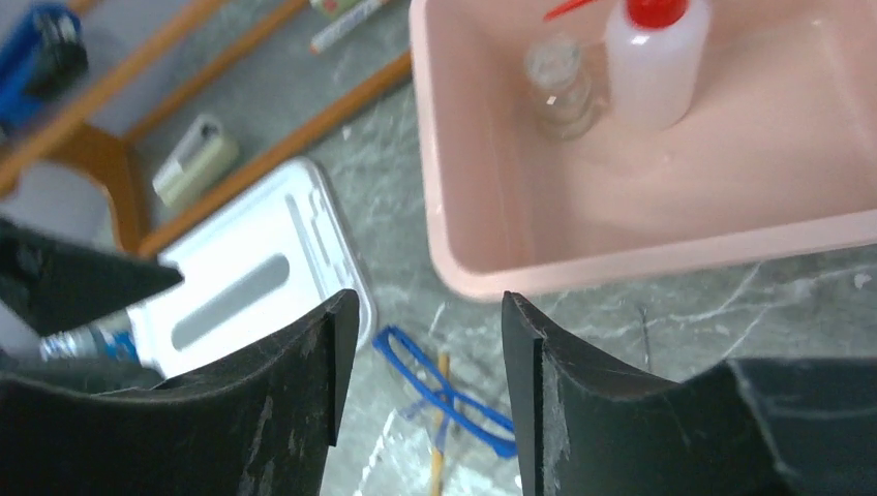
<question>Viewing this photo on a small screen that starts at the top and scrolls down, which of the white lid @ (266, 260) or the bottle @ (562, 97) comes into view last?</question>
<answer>the white lid</answer>
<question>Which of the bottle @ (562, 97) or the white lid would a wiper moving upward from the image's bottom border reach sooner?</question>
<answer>the white lid</answer>
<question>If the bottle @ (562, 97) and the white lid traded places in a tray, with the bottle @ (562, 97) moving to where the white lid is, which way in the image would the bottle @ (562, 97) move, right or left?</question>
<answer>left</answer>
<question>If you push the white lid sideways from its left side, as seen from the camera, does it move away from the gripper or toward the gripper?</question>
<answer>toward the gripper</answer>
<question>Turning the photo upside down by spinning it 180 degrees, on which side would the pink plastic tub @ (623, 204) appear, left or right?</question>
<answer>left</answer>
